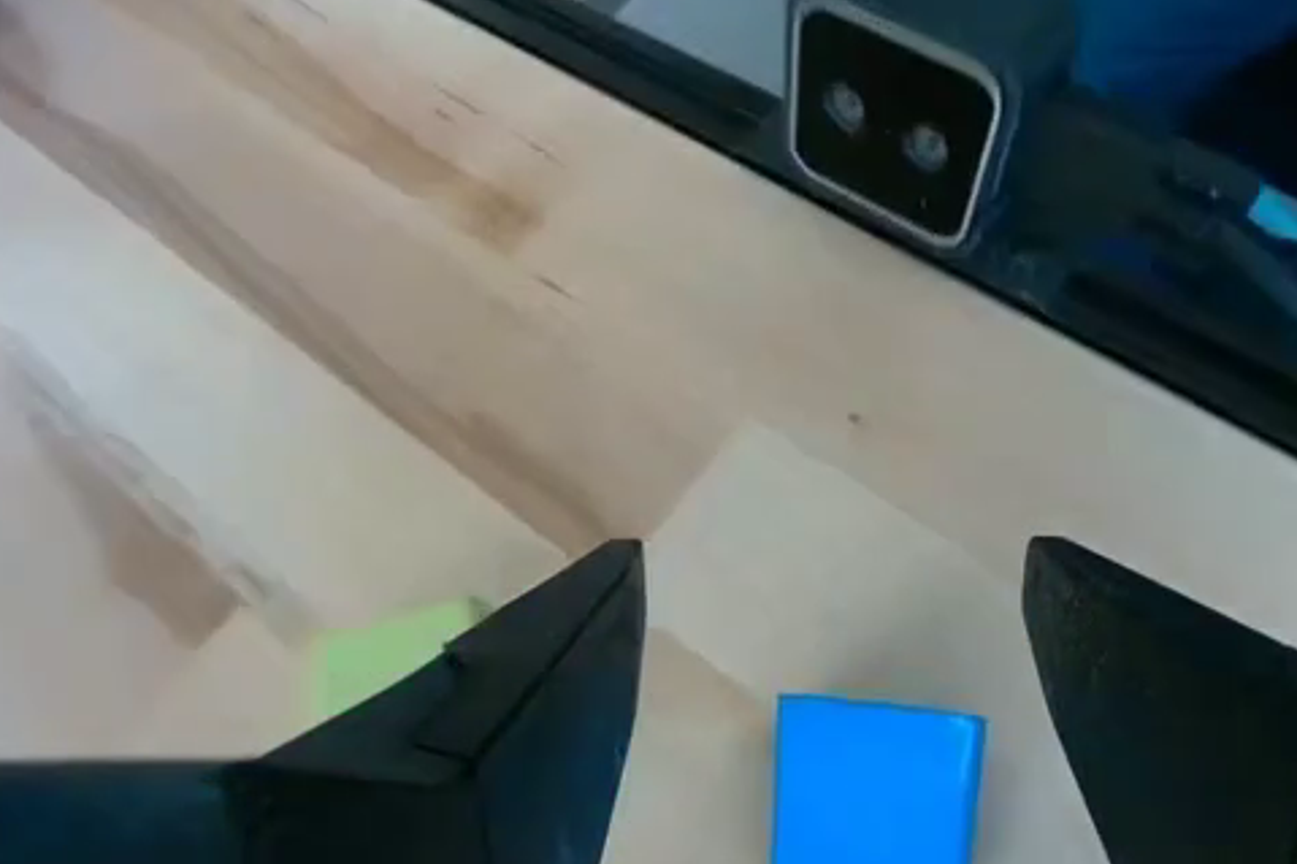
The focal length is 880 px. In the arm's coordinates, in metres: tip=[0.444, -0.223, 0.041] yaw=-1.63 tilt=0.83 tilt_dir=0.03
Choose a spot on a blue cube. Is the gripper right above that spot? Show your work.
Blue cube: at (881, 800)
Going straight down, the gripper lands at: (855, 672)
Gap right in the image ≈ 0.002 m
Gap up in the image ≈ -0.023 m
Image right, in the arm's axes = (cos(yaw), sin(yaw)) = (cos(-1.63), sin(-1.63)) = (-0.059, -0.998)
Image up, in the arm's axes = (-sin(yaw), cos(yaw)) = (0.998, -0.059)
Move = gap right × image right + gap up × image up = 0.002 × (-0.059, -0.998) + (-0.023) × (0.998, -0.059) = (-0.023, -0.001) m
Target = tip + move = (0.444, -0.223) + (-0.023, -0.001) = (0.421, -0.224) m
Length of the move = √((-0.023)² + (-0.001)²) = 0.023 m
Lined up (within 0.02 m)? 0.023 ≥ 0.02, so no
